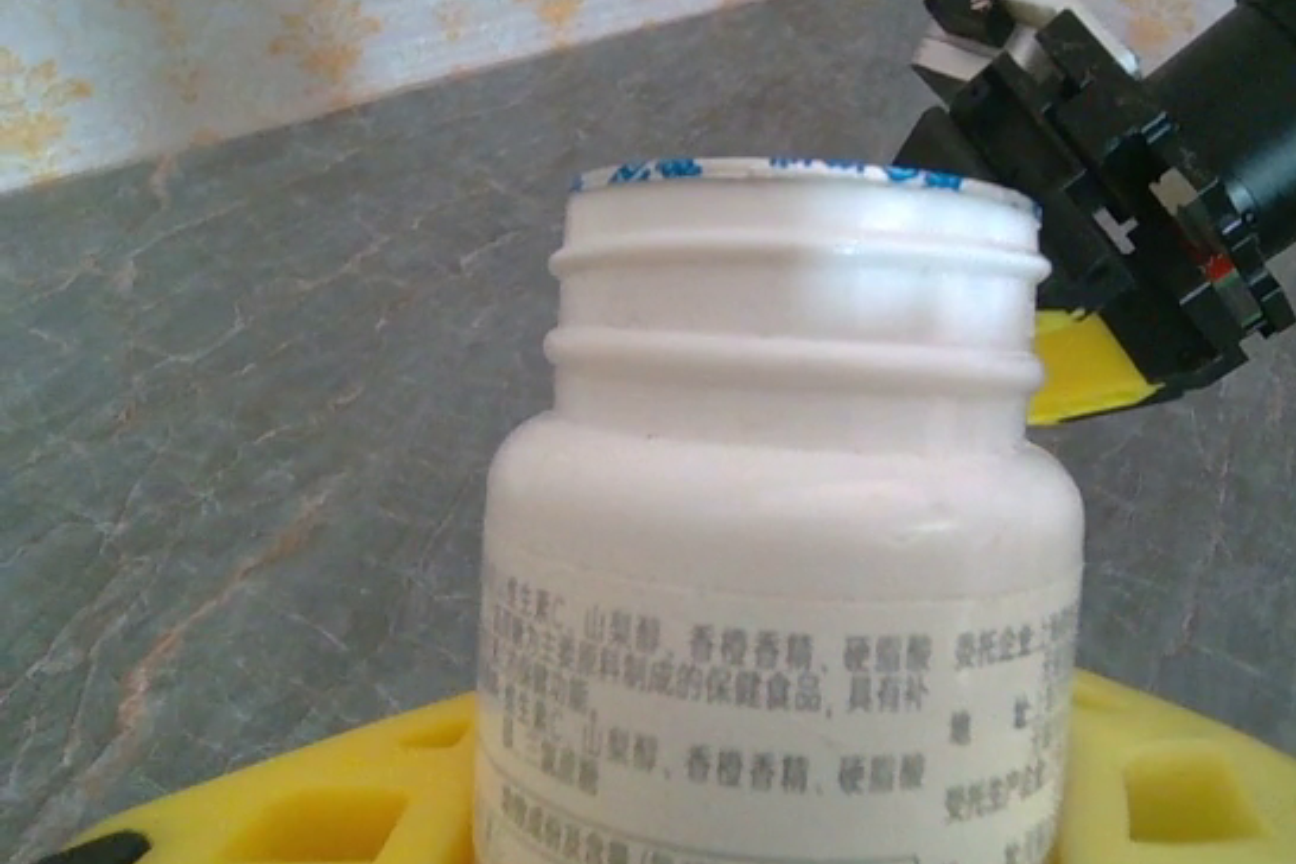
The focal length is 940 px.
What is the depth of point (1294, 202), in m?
0.216
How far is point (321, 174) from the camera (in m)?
0.458
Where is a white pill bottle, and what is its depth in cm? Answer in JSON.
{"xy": [786, 535], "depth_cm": 5.5}
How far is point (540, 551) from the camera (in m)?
0.061
